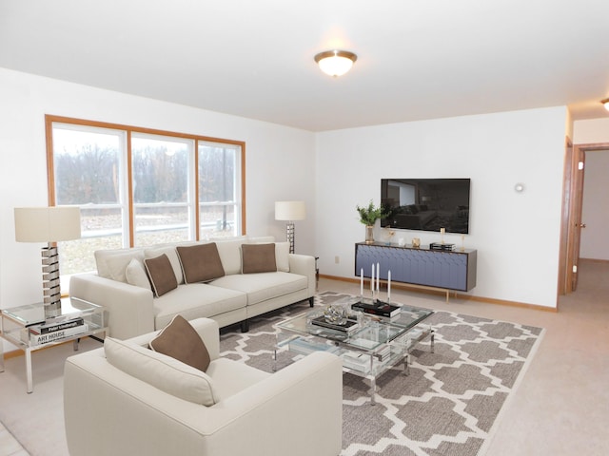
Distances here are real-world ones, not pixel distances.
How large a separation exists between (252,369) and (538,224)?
434cm

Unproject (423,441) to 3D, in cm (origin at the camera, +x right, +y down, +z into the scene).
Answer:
(71, 126, 246)

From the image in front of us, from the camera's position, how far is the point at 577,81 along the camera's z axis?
385cm

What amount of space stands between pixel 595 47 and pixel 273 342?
354 cm

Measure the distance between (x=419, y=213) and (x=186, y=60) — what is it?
12.8 ft

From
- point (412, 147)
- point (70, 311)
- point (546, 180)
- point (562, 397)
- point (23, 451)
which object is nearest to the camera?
point (23, 451)

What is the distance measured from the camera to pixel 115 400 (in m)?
1.70

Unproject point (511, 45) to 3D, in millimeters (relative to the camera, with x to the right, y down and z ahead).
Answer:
(1472, -1302, 2953)

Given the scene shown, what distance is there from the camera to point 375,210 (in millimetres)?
6395

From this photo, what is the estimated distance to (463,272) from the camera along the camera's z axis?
5316 mm

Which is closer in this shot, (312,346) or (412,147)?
(312,346)

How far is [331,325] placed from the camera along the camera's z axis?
3.27 meters

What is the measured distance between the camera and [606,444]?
244cm

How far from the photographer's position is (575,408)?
2.83 m

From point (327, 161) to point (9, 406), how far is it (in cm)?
536

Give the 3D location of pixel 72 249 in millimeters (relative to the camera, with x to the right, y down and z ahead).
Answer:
(-2356, 218, 4223)

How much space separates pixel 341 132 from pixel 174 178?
2.93 meters

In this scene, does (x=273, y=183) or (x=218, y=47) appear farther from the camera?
(x=273, y=183)

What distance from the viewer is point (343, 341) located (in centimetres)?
305

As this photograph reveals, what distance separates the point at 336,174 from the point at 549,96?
3285 mm

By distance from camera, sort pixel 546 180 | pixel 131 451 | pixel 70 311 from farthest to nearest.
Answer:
pixel 546 180
pixel 70 311
pixel 131 451

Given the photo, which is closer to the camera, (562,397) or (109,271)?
(562,397)

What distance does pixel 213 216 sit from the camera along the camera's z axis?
5.61 m
